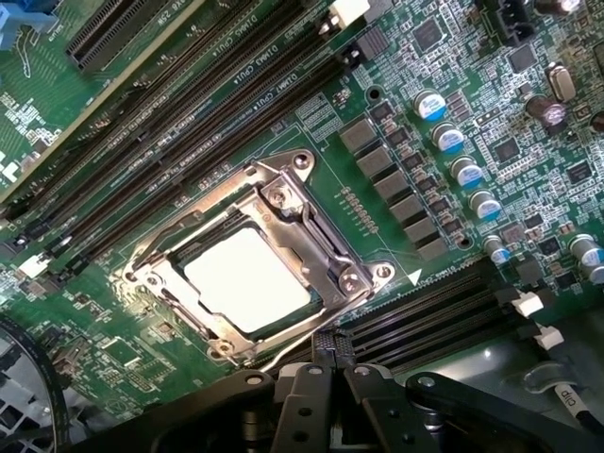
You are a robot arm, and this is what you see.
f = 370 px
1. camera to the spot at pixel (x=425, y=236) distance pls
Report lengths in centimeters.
The distance from the camera to the spot at pixel (x=425, y=236) is 13.5cm.
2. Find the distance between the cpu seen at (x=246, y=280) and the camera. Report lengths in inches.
The cpu seen at (x=246, y=280) sits 5.9in from the camera.
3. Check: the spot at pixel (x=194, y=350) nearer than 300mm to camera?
Yes
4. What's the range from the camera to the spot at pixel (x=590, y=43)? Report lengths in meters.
The camera is separated from the spot at pixel (x=590, y=43) by 0.106m.
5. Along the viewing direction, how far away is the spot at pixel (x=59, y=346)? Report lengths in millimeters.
From the lens, the spot at pixel (x=59, y=346) is about 191mm away.
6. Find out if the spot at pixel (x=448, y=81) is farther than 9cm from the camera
Yes
